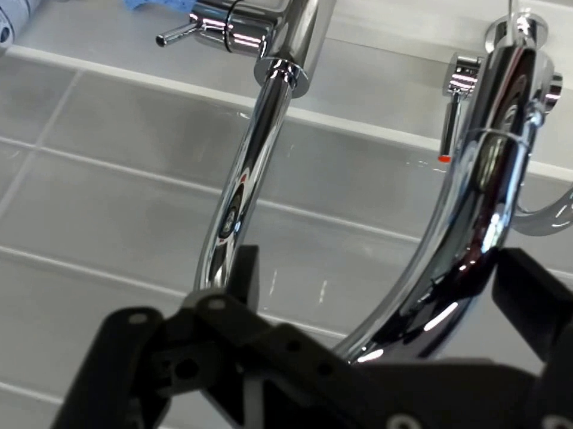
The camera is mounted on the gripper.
Which is closer: the spot at pixel <228, 131>, the spot at pixel <96, 408>?
Answer:
The spot at pixel <96, 408>
Which of the spot at pixel <489, 367> and the spot at pixel <370, 297> is at the front, depth-wise?
Answer:
The spot at pixel <489, 367>
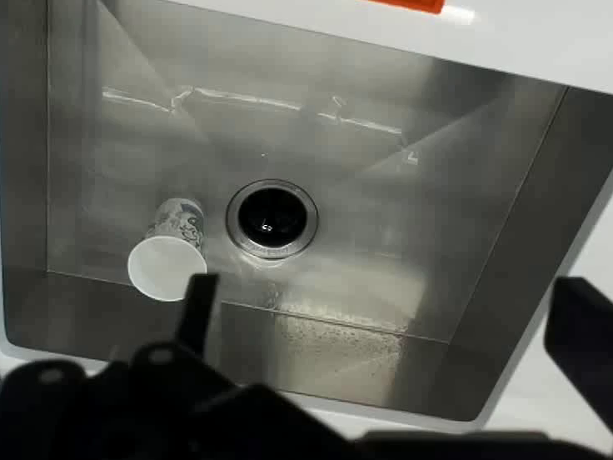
Which is closer: the spot at pixel <234, 337>, the spot at pixel <580, 189>?
Answer:
The spot at pixel <580, 189>
